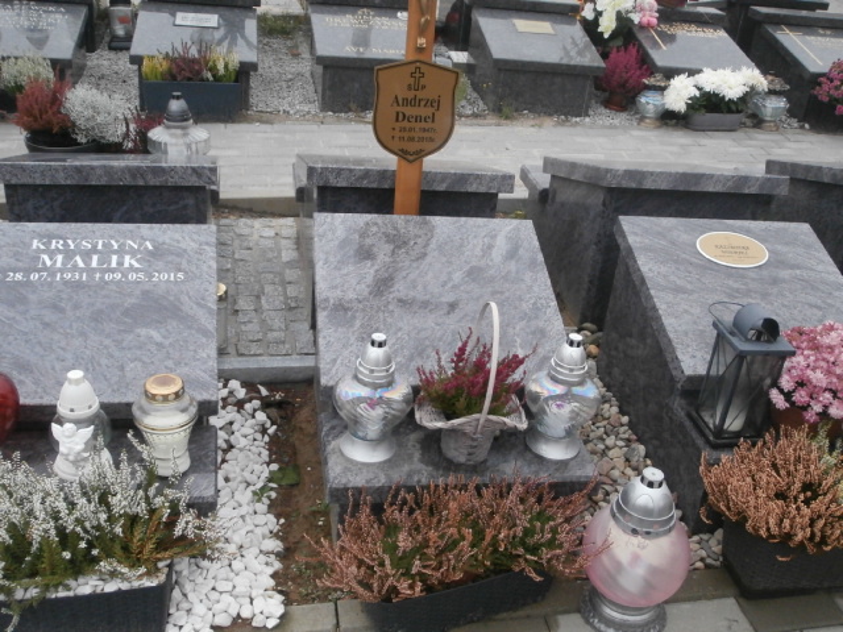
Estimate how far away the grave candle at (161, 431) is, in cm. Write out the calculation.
Endpoints: (147, 378), (188, 469)
Real span ≈ 21.3 cm
Span in the image = √((188 - 147)² + (469 - 378)²) = 100 px
Focal length ≈ 920 px
Distance from the camera = focal length × real span / span in the image = 920 × 21.3 / 100 = 196.0 cm
